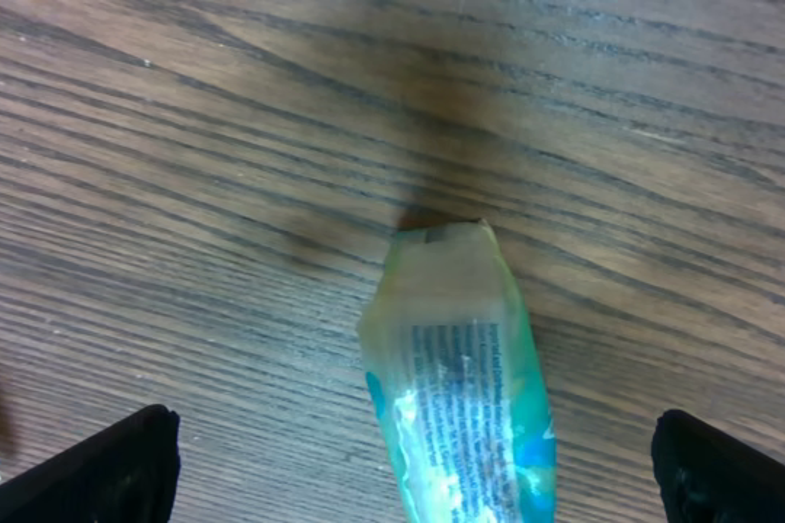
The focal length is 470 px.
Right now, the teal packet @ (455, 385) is 1.8 centimeters from the gripper tips.
